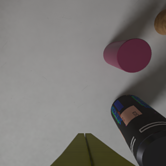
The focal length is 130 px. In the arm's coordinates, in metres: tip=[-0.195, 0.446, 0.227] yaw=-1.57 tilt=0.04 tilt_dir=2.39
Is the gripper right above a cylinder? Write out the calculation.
Cylinder: at (128, 54)
Spot straight below the gripper: (78, 83)
Offset right in the image: about 0.060 m
Offset up in the image: about 0.058 m
Image right, in the arm's axes = (cos(yaw), sin(yaw)) = (cos(-1.57), sin(-1.57)) = (0.001, -1.000)
Image up, in the arm's axes = (-sin(yaw), cos(yaw)) = (1.000, 0.001)
Move = offset right * image right + offset up * image up = 0.060 * (0.001, -1.000) + 0.058 * (1.000, 0.001) = (0.058, -0.060) m
Target = tip + move = (-0.195, 0.446) + (0.058, -0.060) = (-0.137, 0.386) m
Length of the move = sqrt(0.058^2 + (-0.060)^2) = 0.083 m
Lined up (within 0.02 m)? 0.083 >= 0.02, so no
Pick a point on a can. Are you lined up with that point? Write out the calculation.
Can: at (146, 131)
Spot straight below the gripper: (78, 83)
Offset right in the image: about 0.077 m
Offset up in the image: about -0.030 m
Image right, in the arm's axes = (cos(yaw), sin(yaw)) = (cos(-1.57), sin(-1.57)) = (0.001, -1.000)
Image up, in the arm's axes = (-sin(yaw), cos(yaw)) = (1.000, 0.001)
Move = offset right * image right + offset up * image up = 0.077 * (0.001, -1.000) + (-0.030) * (1.000, 0.001) = (-0.030, -0.077) m
Target = tip + move = (-0.195, 0.446) + (-0.030, -0.077) = (-0.225, 0.369) m
Length of the move = sqrt((-0.030)^2 + (-0.077)^2) = 0.083 m
Lined up (within 0.02 m)? 0.083 >= 0.02, so no
